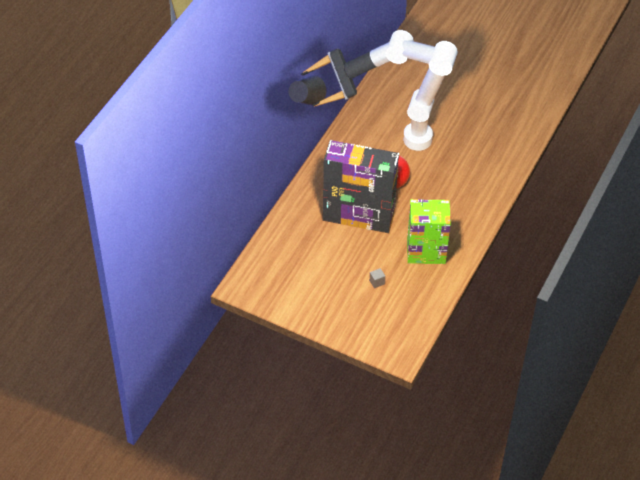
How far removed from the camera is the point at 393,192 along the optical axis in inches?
133.74

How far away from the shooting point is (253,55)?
3.847 metres

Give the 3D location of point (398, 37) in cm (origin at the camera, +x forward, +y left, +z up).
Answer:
(350.6, -18.4, 47.6)

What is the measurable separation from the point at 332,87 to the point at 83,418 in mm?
1244

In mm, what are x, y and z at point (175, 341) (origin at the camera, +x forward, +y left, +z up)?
(4114, 399, -280)

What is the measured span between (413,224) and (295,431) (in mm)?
1045

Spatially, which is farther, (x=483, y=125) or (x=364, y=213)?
(x=483, y=125)

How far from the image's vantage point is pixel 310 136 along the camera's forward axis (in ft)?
14.820

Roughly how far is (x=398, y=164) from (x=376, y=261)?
0.818 ft

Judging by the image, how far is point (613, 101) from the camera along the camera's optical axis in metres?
4.955

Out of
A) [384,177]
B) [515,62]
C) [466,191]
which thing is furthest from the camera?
[515,62]

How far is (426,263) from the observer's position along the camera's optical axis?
3.430 metres

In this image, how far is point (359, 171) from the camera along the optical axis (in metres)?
3.340

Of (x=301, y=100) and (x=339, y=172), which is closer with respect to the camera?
(x=339, y=172)

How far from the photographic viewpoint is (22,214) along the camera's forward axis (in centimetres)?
462.7

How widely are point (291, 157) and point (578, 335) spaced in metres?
1.230

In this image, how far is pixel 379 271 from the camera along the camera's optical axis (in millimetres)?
3375

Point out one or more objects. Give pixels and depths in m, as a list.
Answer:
- box (359,186): 3.380 m
- cup (308,90): 3.600 m
